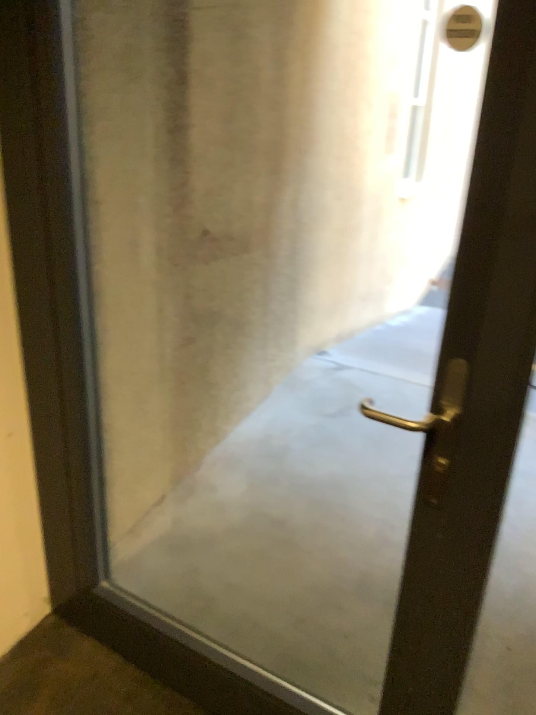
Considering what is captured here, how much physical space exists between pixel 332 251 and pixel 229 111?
1493mm

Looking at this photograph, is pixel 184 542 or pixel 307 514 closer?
pixel 184 542

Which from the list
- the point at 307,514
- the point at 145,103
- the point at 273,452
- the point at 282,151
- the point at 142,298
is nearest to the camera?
the point at 145,103

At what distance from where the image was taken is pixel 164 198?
2.09m

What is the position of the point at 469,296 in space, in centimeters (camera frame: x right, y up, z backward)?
(32, 8, -94)

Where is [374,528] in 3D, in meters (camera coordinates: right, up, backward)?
(0.43, -0.71, -2.40)

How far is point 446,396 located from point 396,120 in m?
2.47

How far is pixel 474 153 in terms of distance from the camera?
875 millimetres

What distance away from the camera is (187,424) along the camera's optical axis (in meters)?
2.63

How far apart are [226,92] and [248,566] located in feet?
6.15

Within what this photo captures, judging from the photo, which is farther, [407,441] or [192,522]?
[407,441]

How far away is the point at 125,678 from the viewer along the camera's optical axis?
1.72 meters

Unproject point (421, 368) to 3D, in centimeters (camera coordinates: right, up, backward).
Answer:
(91, -11, -354)

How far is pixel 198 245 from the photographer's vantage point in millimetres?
2332

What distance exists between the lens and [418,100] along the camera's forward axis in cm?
304

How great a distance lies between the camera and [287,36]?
294 centimetres

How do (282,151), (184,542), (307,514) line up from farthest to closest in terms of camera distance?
1. (282,151)
2. (307,514)
3. (184,542)

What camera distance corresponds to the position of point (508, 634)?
6.41 ft

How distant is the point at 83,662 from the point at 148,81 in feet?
5.65

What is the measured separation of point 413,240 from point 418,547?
2380 millimetres

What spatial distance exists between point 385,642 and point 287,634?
0.30m

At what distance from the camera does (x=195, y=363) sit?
2.69 meters

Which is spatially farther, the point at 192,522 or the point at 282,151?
the point at 282,151
